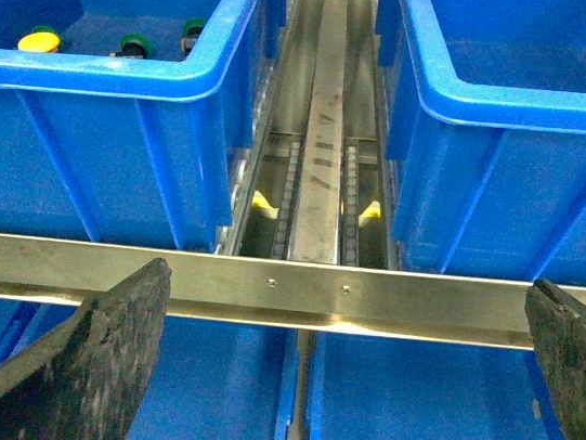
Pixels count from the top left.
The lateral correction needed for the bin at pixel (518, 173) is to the right.
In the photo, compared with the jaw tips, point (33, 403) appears lower.
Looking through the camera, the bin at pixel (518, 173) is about 24 centimeters away.
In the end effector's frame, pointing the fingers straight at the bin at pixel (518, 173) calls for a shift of 11 centimeters to the right and 5 centimeters down.
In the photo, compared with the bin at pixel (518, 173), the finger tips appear lower.
